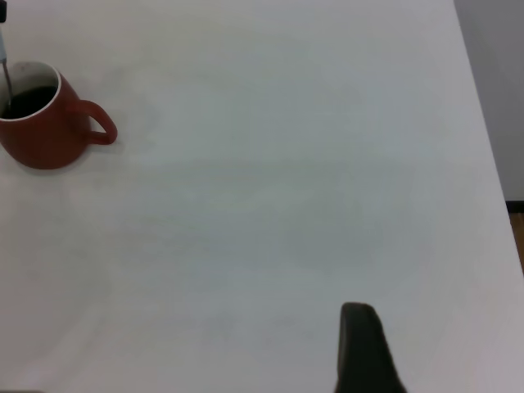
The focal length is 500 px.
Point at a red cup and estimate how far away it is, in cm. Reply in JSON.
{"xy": [46, 139], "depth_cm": 52.5}
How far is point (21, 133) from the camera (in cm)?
51.1
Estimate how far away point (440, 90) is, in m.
0.63
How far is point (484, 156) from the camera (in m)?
0.58
